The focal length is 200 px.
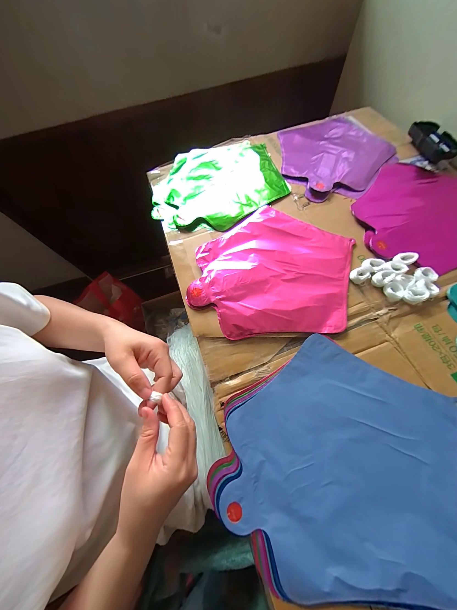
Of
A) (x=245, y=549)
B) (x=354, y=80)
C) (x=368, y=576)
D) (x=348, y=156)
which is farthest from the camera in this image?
(x=354, y=80)

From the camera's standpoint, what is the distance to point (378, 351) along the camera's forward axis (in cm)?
25.1

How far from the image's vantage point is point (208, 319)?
0.938 ft

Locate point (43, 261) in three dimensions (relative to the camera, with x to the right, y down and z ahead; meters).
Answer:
(-1.112, -0.260, 1.184)

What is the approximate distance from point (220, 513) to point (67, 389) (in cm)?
21.8

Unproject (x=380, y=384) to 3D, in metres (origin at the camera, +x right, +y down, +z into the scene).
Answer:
(0.181, 0.095, 0.234)

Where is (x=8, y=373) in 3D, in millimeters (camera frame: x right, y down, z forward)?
(-211, 65, 188)

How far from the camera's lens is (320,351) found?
254 mm

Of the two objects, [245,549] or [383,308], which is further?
[245,549]

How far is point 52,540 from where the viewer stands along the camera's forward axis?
0.17m

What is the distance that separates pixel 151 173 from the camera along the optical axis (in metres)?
0.45

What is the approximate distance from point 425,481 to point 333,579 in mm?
128

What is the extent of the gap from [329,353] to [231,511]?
203 millimetres

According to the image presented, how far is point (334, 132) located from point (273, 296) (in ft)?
1.51

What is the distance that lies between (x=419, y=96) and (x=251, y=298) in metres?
1.02

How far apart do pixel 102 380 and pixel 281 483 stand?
0.943ft

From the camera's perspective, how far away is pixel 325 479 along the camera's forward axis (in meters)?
0.21

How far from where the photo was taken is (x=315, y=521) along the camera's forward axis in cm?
19.5

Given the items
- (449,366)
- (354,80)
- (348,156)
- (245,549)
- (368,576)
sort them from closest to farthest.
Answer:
(368,576), (449,366), (245,549), (348,156), (354,80)

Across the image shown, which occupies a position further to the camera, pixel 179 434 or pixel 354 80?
pixel 354 80

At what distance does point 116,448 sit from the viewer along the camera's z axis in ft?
0.91

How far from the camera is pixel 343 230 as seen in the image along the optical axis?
0.33 metres

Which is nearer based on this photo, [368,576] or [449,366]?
[368,576]
